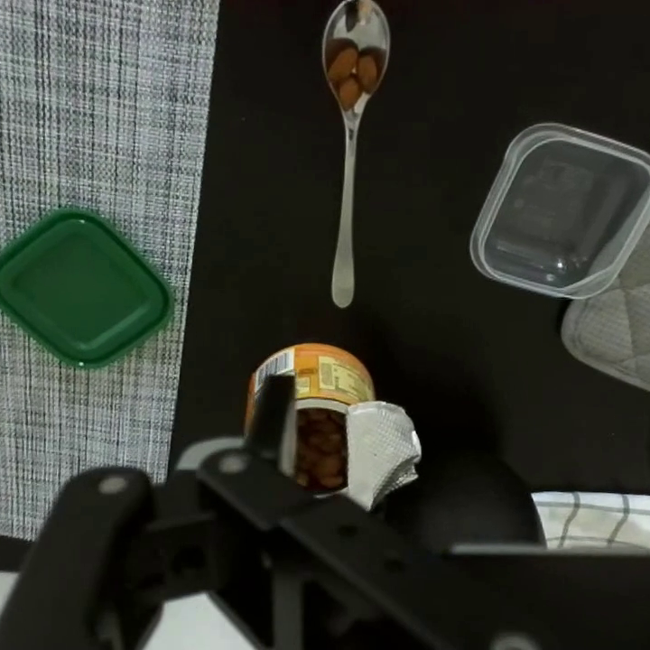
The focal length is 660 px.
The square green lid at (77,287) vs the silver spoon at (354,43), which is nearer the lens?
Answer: silver spoon
